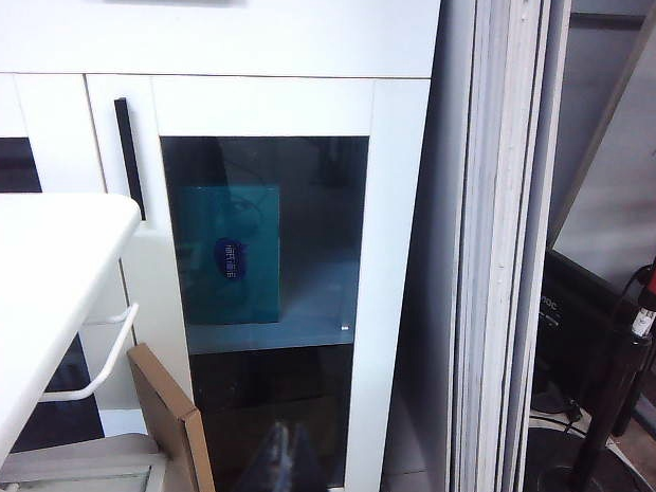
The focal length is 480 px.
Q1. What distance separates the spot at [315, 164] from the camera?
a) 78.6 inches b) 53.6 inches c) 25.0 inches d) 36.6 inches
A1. c

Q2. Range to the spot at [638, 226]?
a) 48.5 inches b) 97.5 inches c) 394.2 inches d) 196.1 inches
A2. a

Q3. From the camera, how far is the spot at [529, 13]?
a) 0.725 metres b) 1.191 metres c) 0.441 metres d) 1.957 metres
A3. c

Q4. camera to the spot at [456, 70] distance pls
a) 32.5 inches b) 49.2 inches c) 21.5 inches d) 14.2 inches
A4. c

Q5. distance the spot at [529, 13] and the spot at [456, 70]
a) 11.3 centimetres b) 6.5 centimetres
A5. a

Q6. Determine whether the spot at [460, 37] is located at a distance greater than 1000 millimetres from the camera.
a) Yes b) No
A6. b

